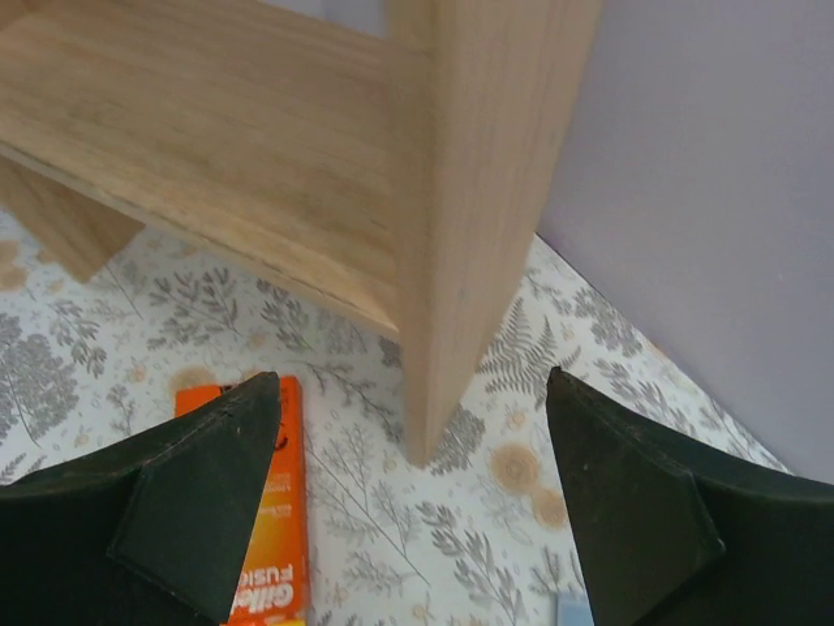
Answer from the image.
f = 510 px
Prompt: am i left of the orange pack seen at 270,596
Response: no

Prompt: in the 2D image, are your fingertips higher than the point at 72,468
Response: yes

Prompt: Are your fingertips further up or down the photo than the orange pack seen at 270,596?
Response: up

